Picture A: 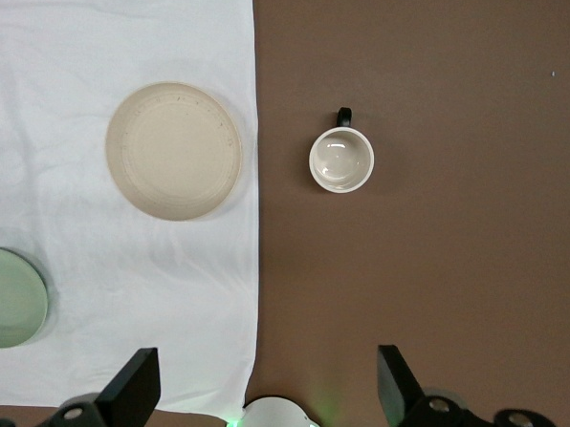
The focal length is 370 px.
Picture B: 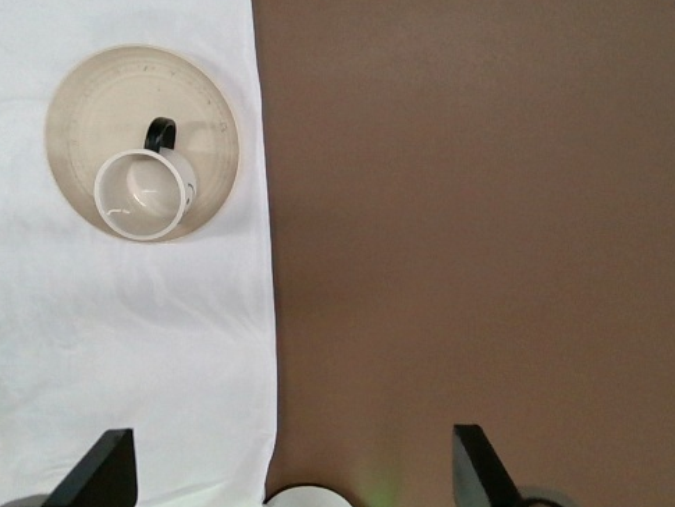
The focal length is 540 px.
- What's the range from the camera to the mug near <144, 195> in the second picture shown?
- Approx. 632 mm.
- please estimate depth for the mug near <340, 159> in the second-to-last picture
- Approx. 611 mm.
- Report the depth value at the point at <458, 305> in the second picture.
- Approx. 678 mm.
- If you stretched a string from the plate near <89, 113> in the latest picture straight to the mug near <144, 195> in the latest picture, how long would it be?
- Approx. 110 mm.
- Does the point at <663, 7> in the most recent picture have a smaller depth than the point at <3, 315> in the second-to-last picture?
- Yes.
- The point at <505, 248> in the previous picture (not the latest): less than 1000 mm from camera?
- Yes.
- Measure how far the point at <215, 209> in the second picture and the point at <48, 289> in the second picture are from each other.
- Approx. 242 mm.
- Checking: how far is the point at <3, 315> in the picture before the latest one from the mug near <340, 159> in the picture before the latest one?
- Approx. 678 mm.
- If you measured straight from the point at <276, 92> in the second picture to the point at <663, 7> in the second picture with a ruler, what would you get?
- Approx. 443 mm.
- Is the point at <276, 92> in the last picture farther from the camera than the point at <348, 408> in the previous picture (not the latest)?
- No.
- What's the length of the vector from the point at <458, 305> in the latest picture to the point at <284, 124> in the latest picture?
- Approx. 308 mm.
